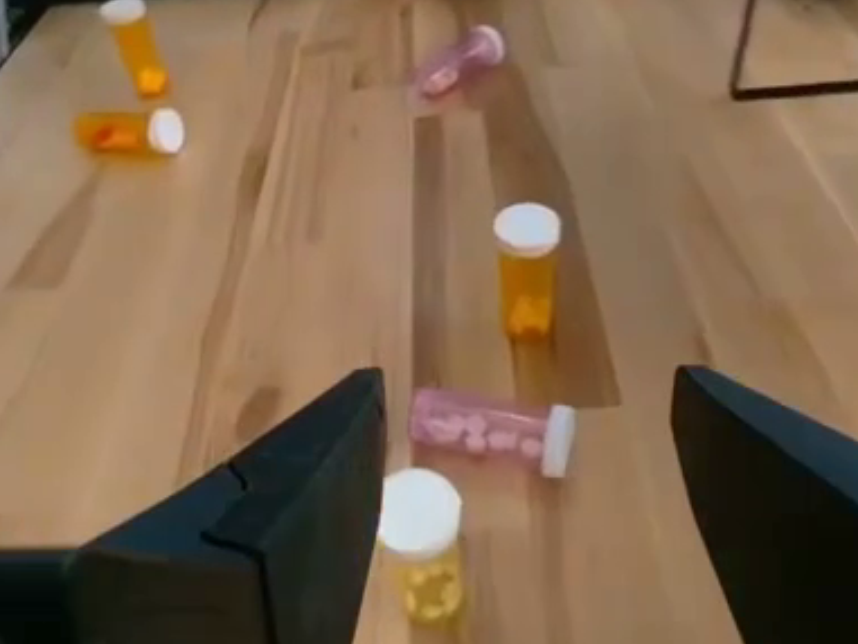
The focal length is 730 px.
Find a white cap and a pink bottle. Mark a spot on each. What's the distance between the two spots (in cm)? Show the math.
White cap: at (419, 521), depth ≈ 20.9 cm
Pink bottle: at (469, 424), depth ≈ 29.2 cm
Offset in the image plane ≈ 1.7 cm
Depth offset = 29.2 − 20.9 = 8.3 cm
Total distance = √(offset in the image plane² + depth offset²) = √(1.7² + 8.3²) = 8.5 cm
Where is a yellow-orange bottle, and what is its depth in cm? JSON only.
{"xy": [124, 12], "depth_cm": 46.5}
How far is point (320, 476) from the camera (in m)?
0.072
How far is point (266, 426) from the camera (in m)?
0.302
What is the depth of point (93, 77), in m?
0.523
